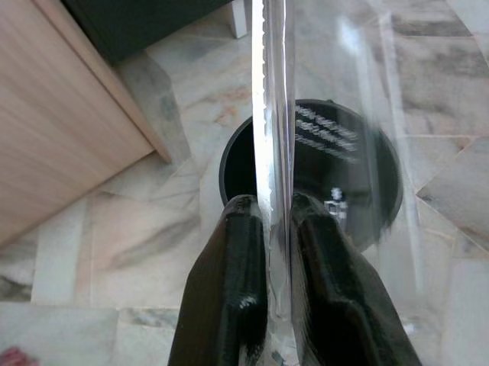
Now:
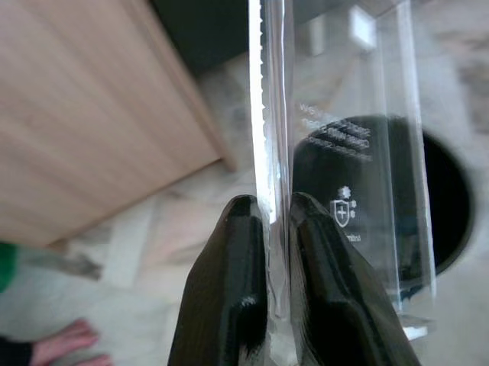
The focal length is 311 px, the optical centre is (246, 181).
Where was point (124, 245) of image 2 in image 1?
[56, 258]
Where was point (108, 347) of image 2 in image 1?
out of view
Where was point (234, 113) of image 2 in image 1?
[162, 102]
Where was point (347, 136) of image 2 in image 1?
moved
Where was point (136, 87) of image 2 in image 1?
[44, 82]
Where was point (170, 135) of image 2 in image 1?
[93, 132]
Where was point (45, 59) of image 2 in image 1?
out of view
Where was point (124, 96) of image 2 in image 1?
[31, 93]
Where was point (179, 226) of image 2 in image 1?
[116, 228]
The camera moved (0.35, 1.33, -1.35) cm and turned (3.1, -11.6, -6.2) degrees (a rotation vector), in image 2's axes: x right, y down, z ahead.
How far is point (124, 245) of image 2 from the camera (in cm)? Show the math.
Same point in image 1: (56, 258)
Lens distortion: small
Corrected for the turn = (56, 258) rotated by (-3.1, 11.6, 6.2) degrees = (125, 252)
Parallax in y = 252 − 245 = 7 px, too small to triangulate
Estimated depth ≈ 83.3 cm
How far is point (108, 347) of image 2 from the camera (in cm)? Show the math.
Same point in image 1: out of view, so can't triangulate
Estimated depth ≈ 76.6 cm
